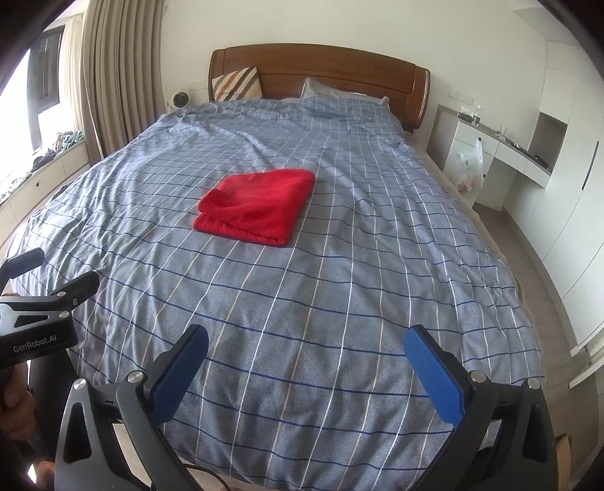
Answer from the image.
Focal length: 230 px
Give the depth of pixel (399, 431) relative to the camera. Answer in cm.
19.7 cm
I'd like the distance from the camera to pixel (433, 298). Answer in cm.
32.6 cm
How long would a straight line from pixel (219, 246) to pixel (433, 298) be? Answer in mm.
357 mm
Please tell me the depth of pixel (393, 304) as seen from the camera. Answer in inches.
12.4 in
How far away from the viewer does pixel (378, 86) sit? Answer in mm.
1323 mm
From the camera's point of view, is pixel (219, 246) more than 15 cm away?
yes
